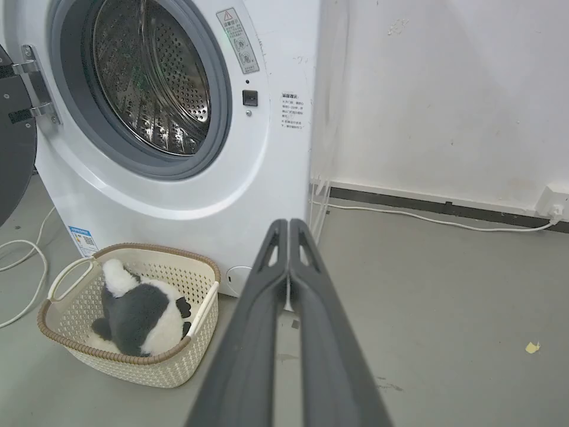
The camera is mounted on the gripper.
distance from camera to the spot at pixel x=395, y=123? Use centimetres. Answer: ~90.5 cm
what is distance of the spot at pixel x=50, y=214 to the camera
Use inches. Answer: ~40.2 in
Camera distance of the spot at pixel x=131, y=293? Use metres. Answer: ~0.585 m
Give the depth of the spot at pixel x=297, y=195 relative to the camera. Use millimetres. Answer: ~492 mm
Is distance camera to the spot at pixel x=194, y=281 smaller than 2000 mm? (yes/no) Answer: yes
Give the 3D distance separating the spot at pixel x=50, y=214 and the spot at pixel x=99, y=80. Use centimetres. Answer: ~68.8 cm
